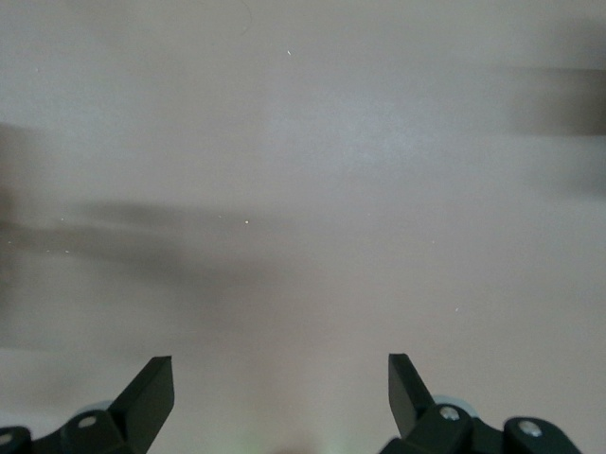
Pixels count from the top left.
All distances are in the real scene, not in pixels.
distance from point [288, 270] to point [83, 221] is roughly 35 cm
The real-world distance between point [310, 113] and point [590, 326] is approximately 61 cm.
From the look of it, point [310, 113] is 57 cm from the camera.
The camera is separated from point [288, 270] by 62 cm.
